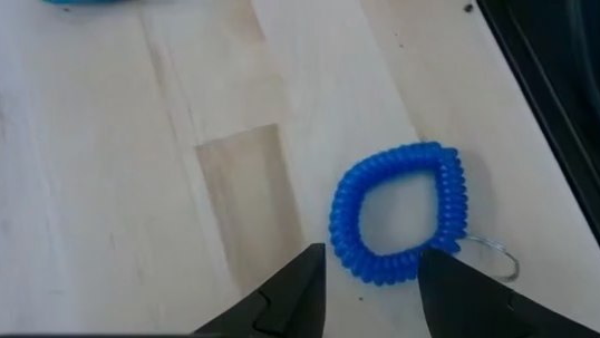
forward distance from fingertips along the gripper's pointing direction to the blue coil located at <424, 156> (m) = 0.03
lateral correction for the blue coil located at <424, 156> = right
